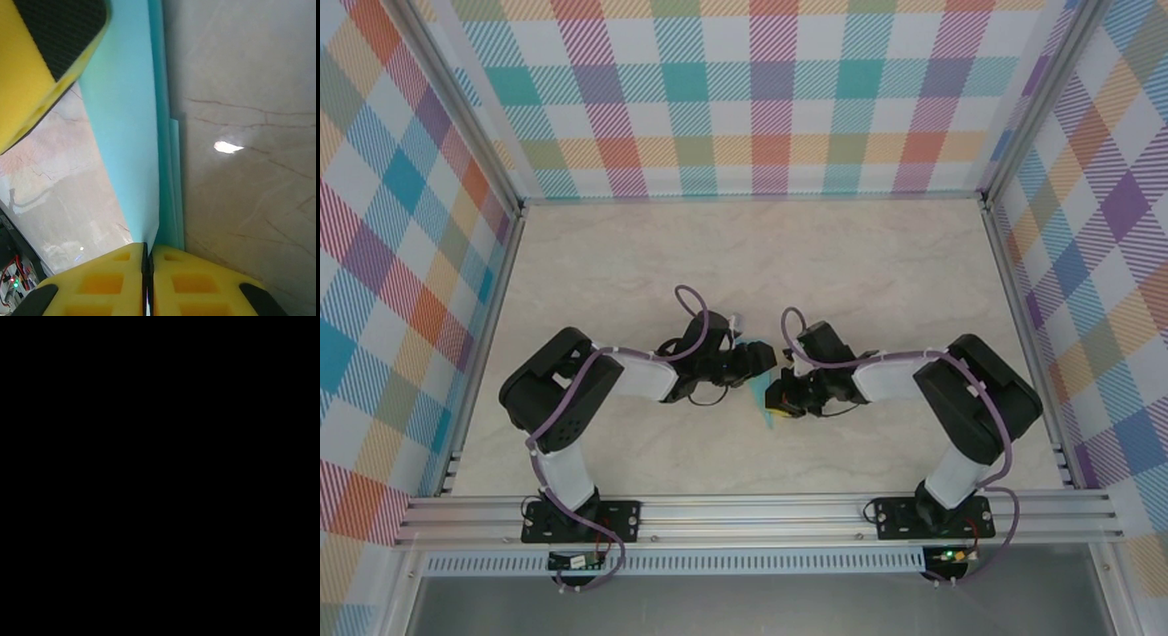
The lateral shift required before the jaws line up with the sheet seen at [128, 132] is 0.006 metres left.
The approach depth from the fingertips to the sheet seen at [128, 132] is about 0.007 metres.
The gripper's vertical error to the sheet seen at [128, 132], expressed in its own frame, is 0.045 metres up.
